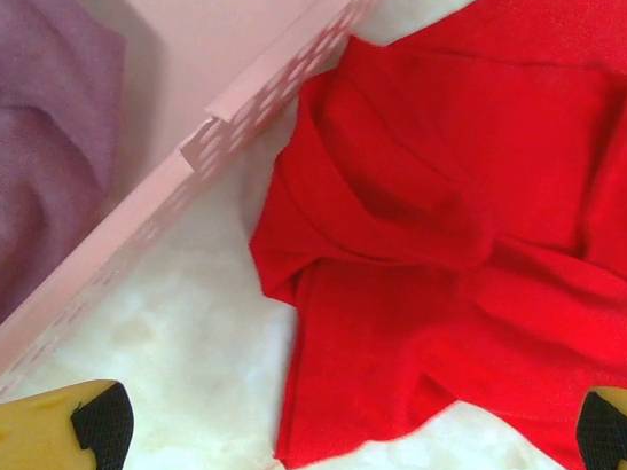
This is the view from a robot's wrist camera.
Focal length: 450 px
How far is the red cloth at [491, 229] laterally from where the fingertips are?
1. 0.06 m left
2. 0.06 m right
Answer: 2
left shift needed to align gripper with the pink basket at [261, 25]?
1. Yes
2. No
Answer: 1
Would the pink basket remain out ahead of the end effector after it moves 0.1 m forward?
1. No
2. Yes
Answer: 2
